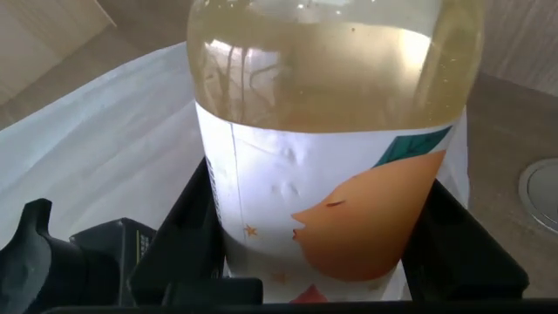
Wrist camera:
[request] How much greater is the camera distance to the point at (x=88, y=43) than to the point at (x=480, y=147) in cm? Number only.
[reply] 21.5
[request] How much greater is the camera distance to the point at (x=91, y=48) than to the point at (x=64, y=258) in cm? Number only.
[reply] 35.4
[request] How much greater is the camera distance to the point at (x=519, y=100) than to the point at (x=554, y=48) in cm? Number only.
[reply] 3.7
[request] How far off is the point at (x=66, y=42) from whoever took this picture in cm? Number only.
[reply] 43.0
[request] Report the point-to-point distance between the point at (x=480, y=147) and the point at (x=519, y=100). (in cm) Number only.
[reply] 6.5
